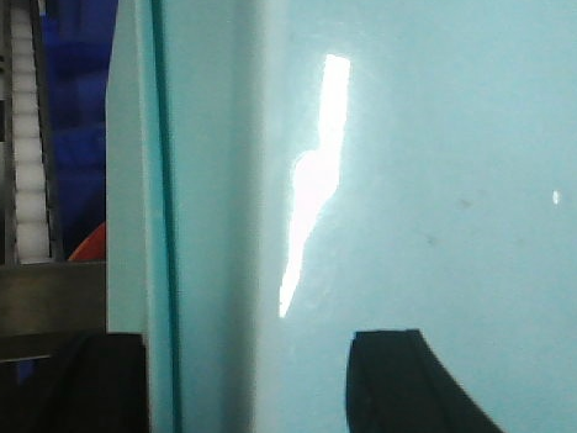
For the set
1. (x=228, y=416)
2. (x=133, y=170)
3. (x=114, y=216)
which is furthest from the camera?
(x=114, y=216)

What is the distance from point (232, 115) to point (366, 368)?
0.04m

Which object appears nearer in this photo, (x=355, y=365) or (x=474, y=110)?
(x=355, y=365)

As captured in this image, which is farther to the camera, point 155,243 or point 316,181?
point 316,181

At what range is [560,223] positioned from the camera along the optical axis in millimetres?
244

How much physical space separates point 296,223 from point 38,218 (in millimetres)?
345

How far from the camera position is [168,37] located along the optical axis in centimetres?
11.3

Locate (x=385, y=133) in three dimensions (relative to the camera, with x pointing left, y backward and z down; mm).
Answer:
(-32, -207, -28)

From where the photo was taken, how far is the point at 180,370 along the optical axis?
95 mm

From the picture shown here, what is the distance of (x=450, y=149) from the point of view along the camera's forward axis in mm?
222

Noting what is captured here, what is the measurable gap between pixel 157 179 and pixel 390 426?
61mm

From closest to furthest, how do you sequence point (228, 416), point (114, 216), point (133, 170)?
1. point (228, 416)
2. point (133, 170)
3. point (114, 216)

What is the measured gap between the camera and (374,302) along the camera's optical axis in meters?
0.21

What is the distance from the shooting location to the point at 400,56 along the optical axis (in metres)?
0.20

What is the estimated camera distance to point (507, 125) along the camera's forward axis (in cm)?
23.5

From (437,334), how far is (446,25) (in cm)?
10.8

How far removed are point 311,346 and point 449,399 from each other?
0.12 metres

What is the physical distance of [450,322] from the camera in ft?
0.73

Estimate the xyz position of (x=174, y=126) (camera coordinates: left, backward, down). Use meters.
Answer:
(0.021, -0.110, -0.016)

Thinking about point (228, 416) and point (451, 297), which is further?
point (451, 297)

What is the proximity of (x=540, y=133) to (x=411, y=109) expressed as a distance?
0.06m

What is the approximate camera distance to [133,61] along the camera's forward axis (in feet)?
0.45

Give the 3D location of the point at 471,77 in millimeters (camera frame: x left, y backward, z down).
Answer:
(-65, -225, -50)
